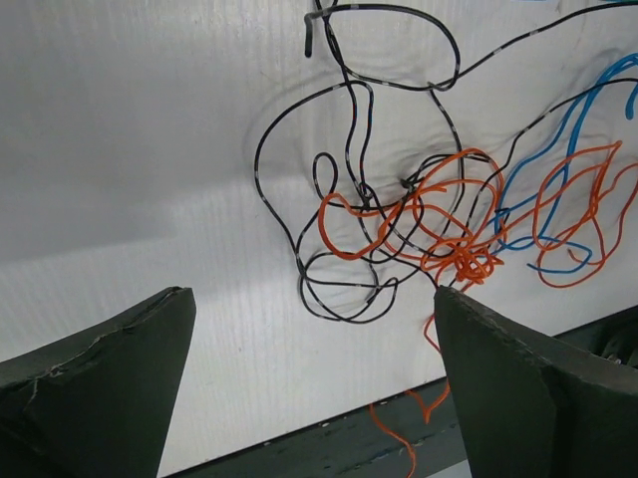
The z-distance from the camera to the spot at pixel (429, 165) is 8 inches.
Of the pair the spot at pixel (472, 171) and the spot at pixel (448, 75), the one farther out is the spot at pixel (472, 171).
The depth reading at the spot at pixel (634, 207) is 12 inches.
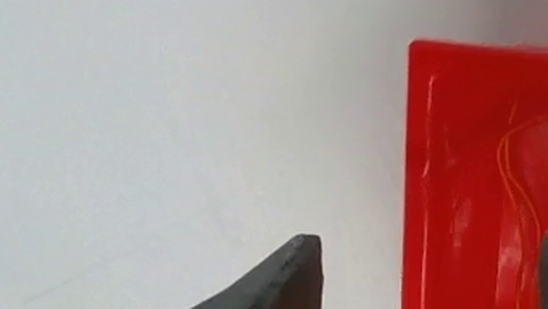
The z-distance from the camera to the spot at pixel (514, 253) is 11 inches.
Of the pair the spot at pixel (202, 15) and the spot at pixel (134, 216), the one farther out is the spot at pixel (134, 216).
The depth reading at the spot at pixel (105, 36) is 15 inches.
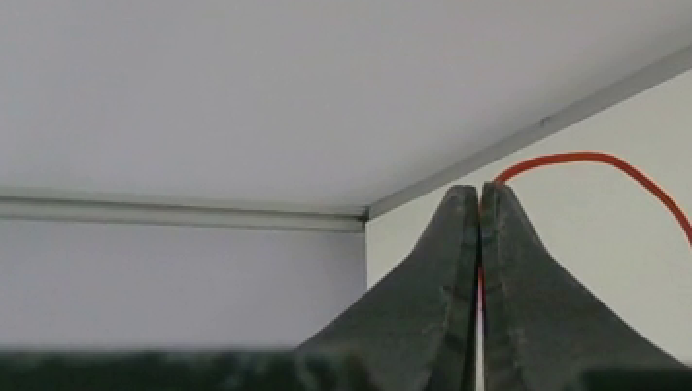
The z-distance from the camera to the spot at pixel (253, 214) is 43 inches.
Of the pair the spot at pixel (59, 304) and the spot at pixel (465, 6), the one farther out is the spot at pixel (59, 304).
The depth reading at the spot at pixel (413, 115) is 30 inches.
